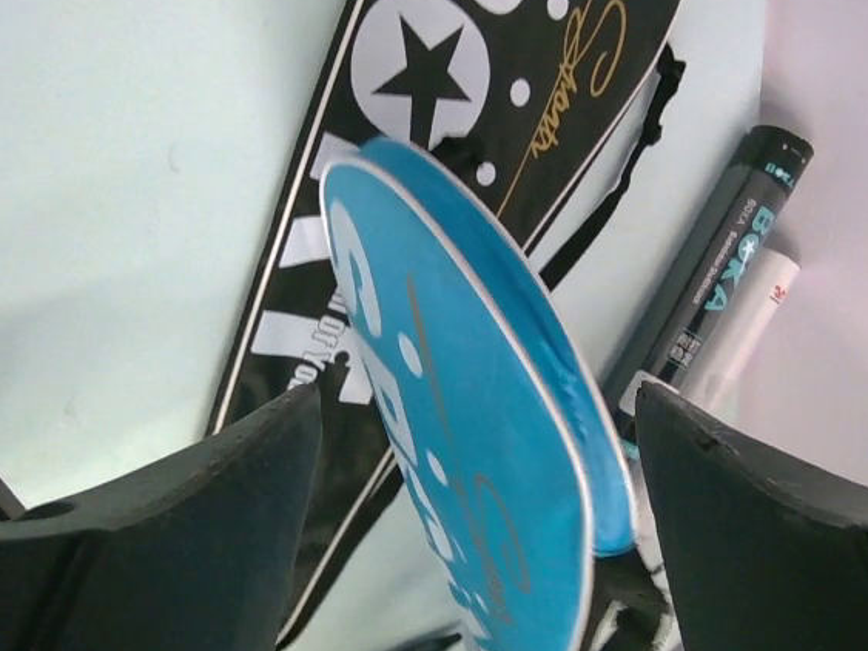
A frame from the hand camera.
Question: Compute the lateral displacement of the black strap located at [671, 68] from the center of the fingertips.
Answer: Around 0.158 m right.

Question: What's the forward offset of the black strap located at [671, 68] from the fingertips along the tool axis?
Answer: Looks like 0.402 m.

